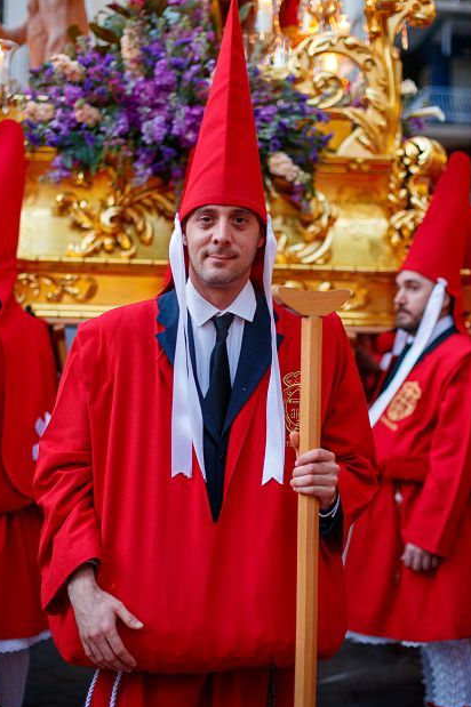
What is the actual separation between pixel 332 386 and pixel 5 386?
67.2 inches

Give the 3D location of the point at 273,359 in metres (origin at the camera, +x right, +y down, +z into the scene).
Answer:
(0.09, 0.01, 2.46)

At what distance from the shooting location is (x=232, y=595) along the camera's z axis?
7.47 ft

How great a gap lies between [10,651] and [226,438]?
1905 millimetres

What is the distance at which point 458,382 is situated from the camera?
399 cm

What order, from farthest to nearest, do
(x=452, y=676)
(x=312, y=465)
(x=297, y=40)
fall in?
(x=297, y=40)
(x=452, y=676)
(x=312, y=465)

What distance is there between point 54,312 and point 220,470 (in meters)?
2.57

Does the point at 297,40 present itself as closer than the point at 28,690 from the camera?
No

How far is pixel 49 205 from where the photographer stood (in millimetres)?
4937

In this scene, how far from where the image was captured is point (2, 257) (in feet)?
13.1

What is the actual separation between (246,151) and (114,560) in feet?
3.34

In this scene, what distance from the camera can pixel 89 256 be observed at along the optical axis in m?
4.83

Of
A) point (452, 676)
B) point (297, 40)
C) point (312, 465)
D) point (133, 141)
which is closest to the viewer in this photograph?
point (312, 465)

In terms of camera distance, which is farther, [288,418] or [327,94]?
[327,94]

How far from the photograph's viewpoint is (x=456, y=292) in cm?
427

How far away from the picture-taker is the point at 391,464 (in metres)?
4.04

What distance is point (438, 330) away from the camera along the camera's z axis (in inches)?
167

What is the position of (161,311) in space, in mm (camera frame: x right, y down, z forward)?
(-180, -103, 2510)

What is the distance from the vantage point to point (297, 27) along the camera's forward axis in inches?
256

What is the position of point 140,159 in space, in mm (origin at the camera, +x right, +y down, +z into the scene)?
(-438, -892, 4708)

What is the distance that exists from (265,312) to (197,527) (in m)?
0.58

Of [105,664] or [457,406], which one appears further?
[457,406]

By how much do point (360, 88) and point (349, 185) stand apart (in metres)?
0.81
